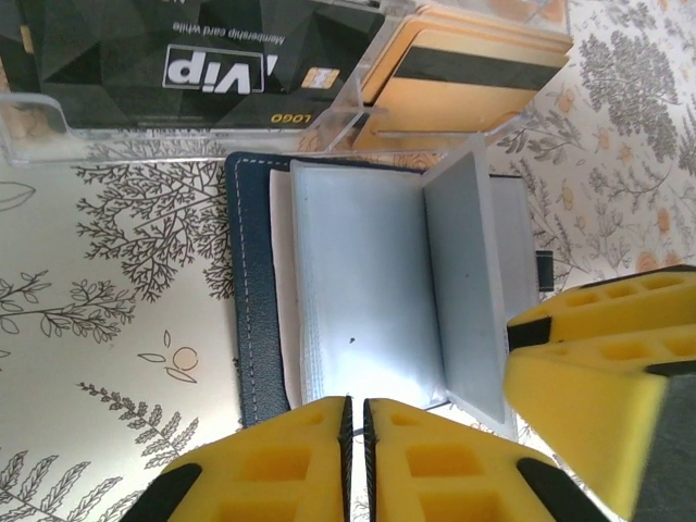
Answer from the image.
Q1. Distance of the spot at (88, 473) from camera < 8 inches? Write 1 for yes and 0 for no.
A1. 1

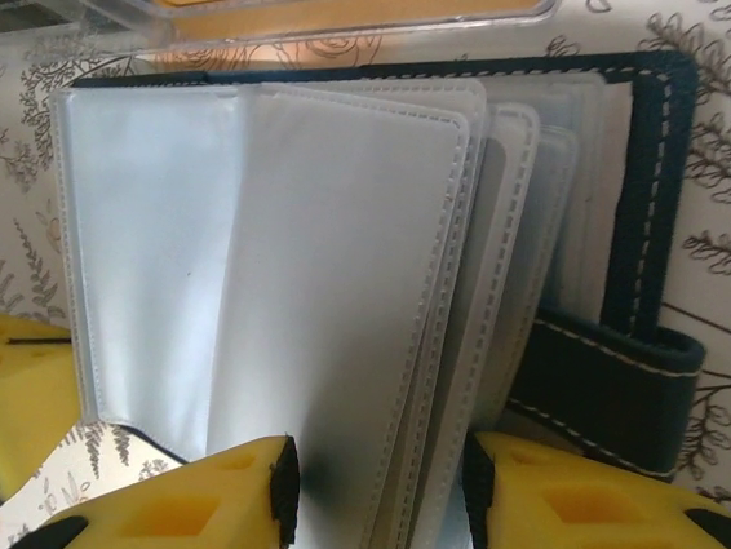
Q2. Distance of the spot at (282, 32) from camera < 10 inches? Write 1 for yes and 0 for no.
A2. 1

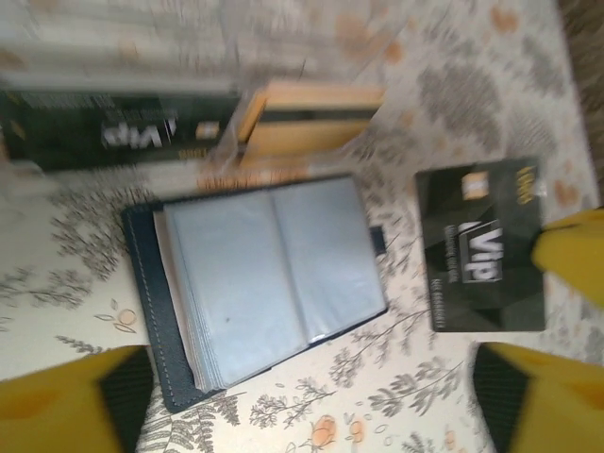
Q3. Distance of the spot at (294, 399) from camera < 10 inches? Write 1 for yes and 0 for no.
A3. 1

